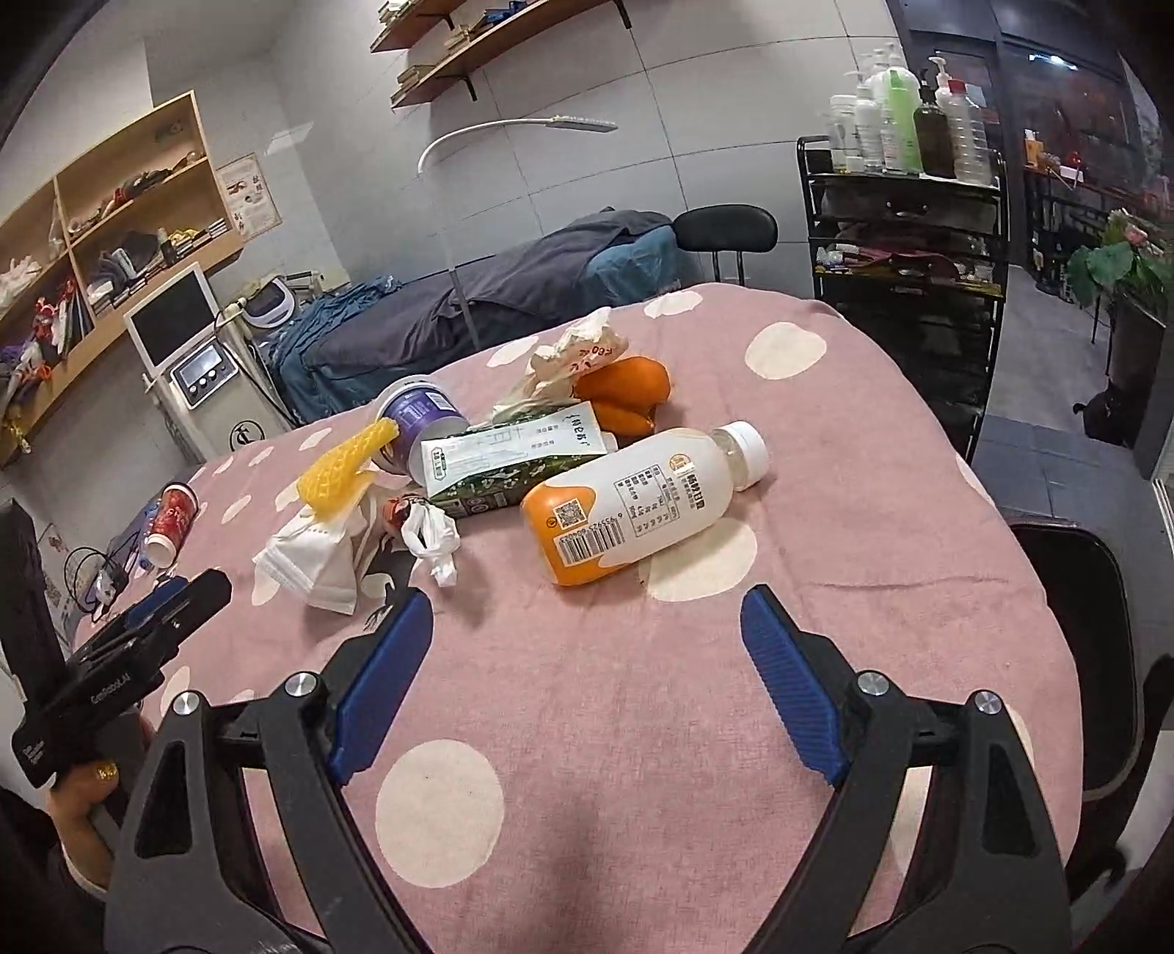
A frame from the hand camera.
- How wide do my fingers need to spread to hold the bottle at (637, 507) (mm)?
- 58 millimetres.
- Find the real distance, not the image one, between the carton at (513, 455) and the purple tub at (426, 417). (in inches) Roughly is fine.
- 3 inches.
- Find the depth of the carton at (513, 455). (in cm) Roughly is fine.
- 28 centimetres.
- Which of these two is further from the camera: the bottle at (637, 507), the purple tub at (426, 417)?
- The purple tub.
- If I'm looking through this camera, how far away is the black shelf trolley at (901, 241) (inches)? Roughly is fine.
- 20 inches.
